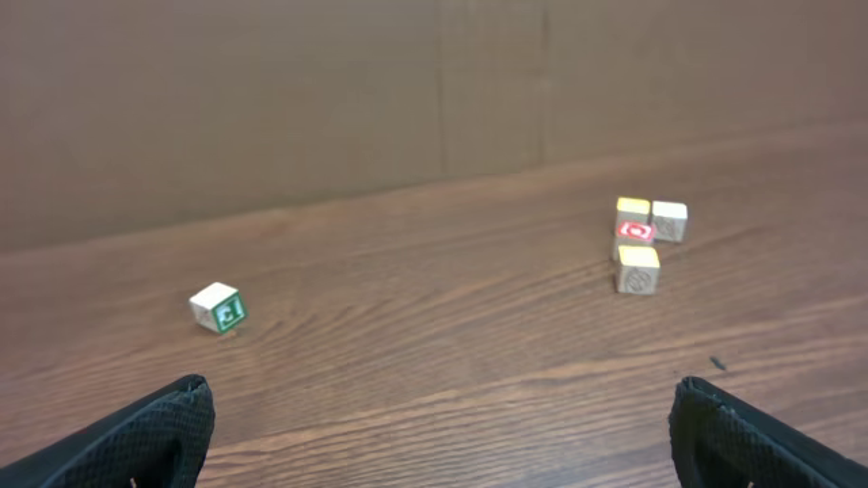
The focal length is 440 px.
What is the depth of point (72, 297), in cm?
44.5
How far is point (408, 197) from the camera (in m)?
0.59
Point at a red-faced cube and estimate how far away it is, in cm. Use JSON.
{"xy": [634, 235], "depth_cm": 40.6}
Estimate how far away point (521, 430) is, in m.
0.28
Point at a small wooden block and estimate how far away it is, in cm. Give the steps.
Location: (640, 262)
Edge pixels: (637, 293), (640, 247)
Size in pixels = sqrt((640 - 637)**2 + (293 - 247)**2) = 46 px
Actual size ~ 4.0 cm
Depth = focal length * actual size / size in pixels = 440 * 4.0 / 46 = 38.3 cm
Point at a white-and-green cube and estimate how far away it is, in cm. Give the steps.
Location: (219, 307)
Edge pixels: (196, 321), (240, 295)
Size in pixels = sqrt((240 - 196)**2 + (321 - 295)**2) = 51 px
Actual size ~ 4.1 cm
Depth = focal length * actual size / size in pixels = 440 * 4.1 / 51 = 35.4 cm
